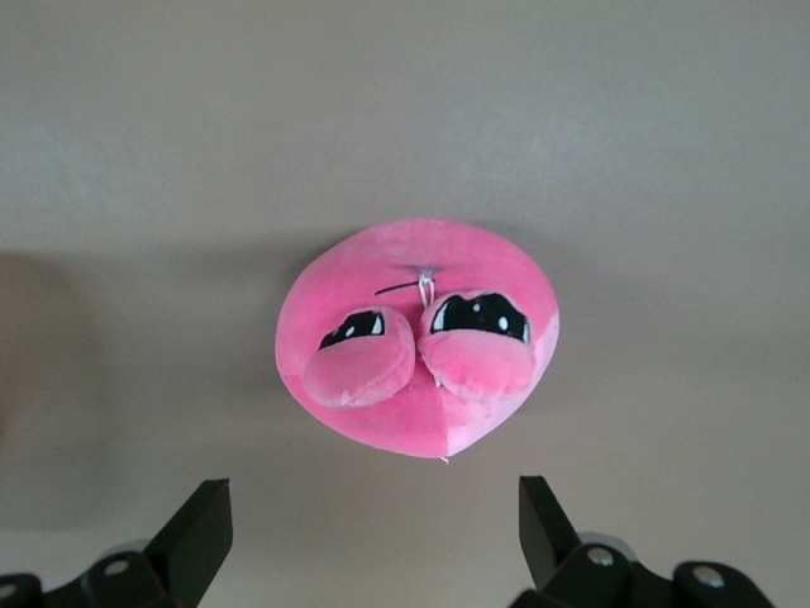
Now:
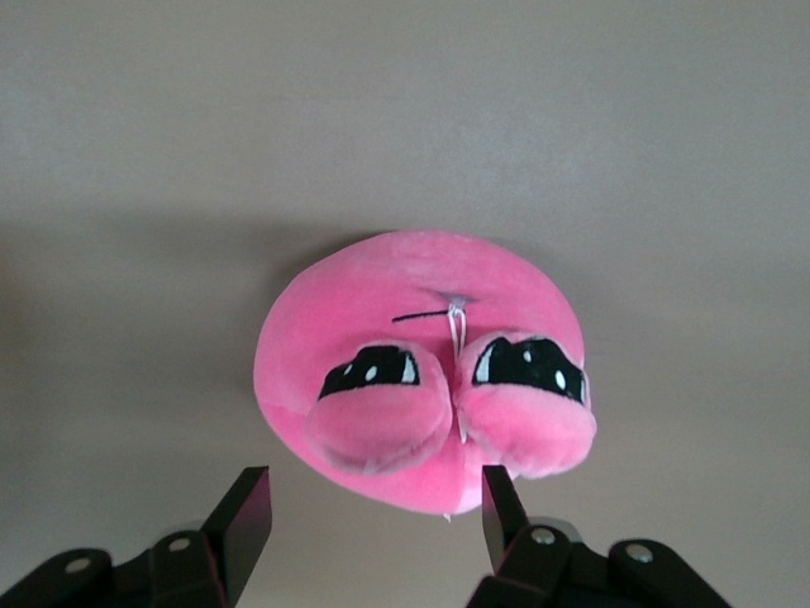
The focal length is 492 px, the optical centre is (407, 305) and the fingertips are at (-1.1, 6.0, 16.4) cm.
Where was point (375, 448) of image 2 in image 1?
[349, 384]
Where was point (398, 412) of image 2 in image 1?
[366, 356]
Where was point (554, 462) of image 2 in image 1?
[501, 389]
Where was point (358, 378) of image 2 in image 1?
[340, 336]
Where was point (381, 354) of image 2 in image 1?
[360, 317]
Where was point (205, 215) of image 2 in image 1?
[228, 229]
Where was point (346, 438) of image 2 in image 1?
[328, 379]
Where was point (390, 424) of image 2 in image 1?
[360, 365]
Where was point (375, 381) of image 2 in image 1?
[351, 336]
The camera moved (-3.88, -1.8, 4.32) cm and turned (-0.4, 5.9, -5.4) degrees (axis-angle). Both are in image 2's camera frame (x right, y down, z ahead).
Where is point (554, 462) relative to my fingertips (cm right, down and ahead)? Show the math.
Match in image 1: (501, 389)
Lens distortion: small
Corrected for the turn = (501, 389) rotated by (0.4, -5.9, 5.4) degrees = (441, 390)
Parallax in x = 441 - 554 = -113 px
Pixels from centre = 441 - 407 = 34 px
Depth = (focal length × move right - pixels from centre × move ahead) / parallax = (492 × (-3.88) - 34 × 4.32) / (-113) = (-1908.96 - 146.88) / (-113) = -2055.84 / (-113) = 18.2 cm
Right of the camera = (x - centre x) × depth / focal length = (554 - 407) × 18.2 / 492 = 5.4 cm
Down from the camera = (y - centre y) × depth / focal length = (462 - 305) × 18.2 / 492 = 5.8 cm
Offset = (right, down, depth) - fingertips = (5.4, 5.8, 18.2) - (-1.1, 6.0, 16.4) = (6.5, -0.2, 1.8) cm
Between the fingers? no
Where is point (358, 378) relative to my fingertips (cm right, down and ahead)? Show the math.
Match in image 1: (340, 336)
Lens distortion: small
Corrected for the turn = (340, 336) rotated by (0.4, -5.9, 5.4) degrees = (285, 324)
Parallax in x = 285 - 358 = -73 px
Pixels from centre = 285 - 407 = -122 px
Depth = (focal length × move right - pixels from centre × move ahead) / parallax = (492 × (-3.88) - (-122) × 4.32) / (-73) = (-1908.96 - (-527.04)) / (-73) = -1381.92 / (-73) = 18.9 cm
Right of the camera = (x - centre x) × depth / focal length = (358 - 407) × 18.9 / 492 = -1.9 cm
Down from the camera = (y - centre y) × depth / focal length = (378 - 305) × 18.9 / 492 = 2.8 cm
Offset = (right, down, depth) - fingertips = (-1.9, 2.8, 18.9) - (-1.1, 6.0, 16.4) = (-0.8, -3.2, 2.5) cm
Between the fingers? no
